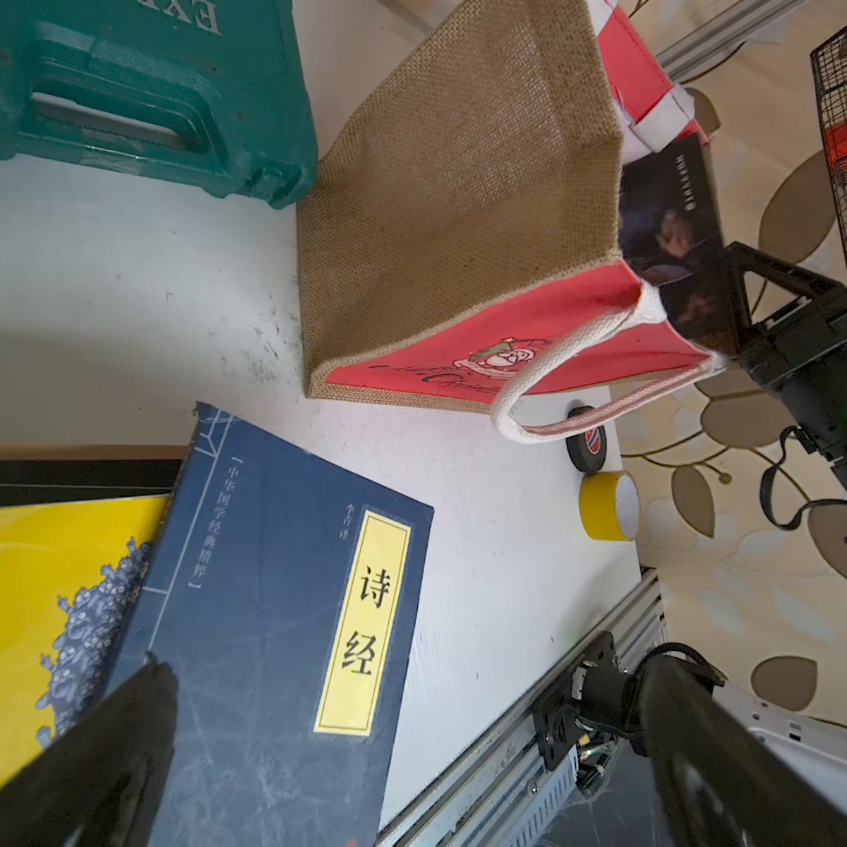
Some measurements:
The vertical direction in the image that takes the gripper away from the green tool case at <161, 89> is down.
The horizontal direction the yellow book must move in the image to reach the canvas bag at <476, 298> is right.
The answer for where the yellow book is vertically in the image relative to the canvas bag at <476, 298> is down.
To bring the green tool case at <161, 89> to the horizontal middle of the image, push it to the right.
